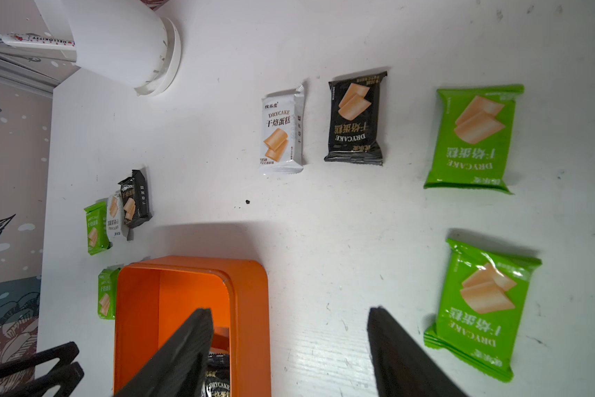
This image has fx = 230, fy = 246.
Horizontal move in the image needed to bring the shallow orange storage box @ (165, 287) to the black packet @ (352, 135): right.
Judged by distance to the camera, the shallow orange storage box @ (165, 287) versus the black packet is farther.
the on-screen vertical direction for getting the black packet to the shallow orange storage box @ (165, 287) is down
